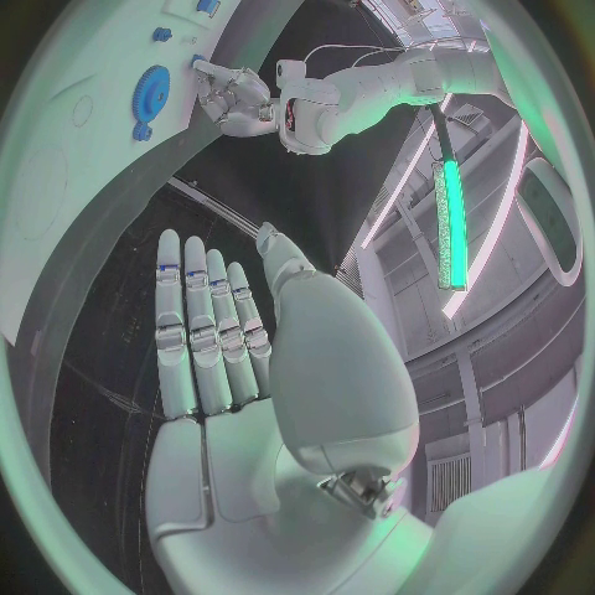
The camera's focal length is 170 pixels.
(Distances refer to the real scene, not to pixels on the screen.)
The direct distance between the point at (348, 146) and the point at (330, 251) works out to 23.9 inches.
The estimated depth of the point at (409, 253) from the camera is 92.4 inches.
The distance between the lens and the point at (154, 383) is 19.9 inches.
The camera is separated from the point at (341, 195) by 37.7 inches.
